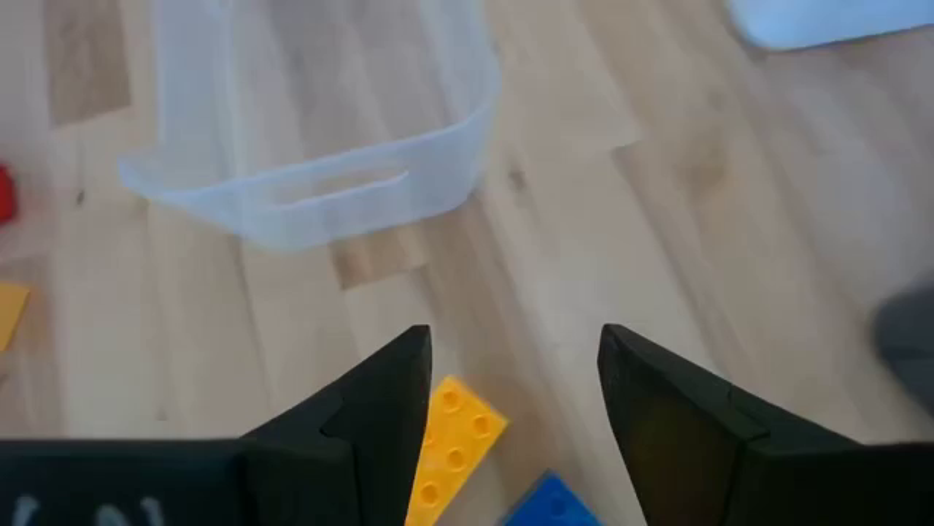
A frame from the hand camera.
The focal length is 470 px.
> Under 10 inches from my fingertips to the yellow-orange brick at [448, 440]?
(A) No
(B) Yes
B
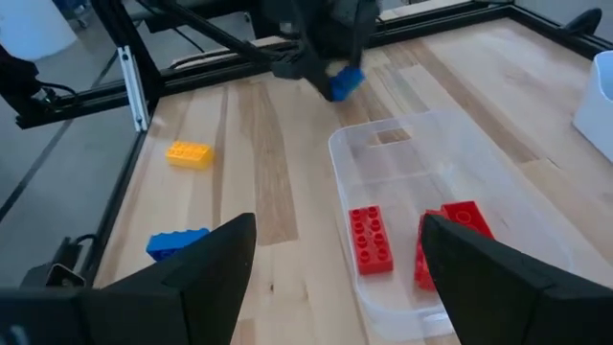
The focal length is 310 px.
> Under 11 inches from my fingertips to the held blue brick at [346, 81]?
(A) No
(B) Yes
A
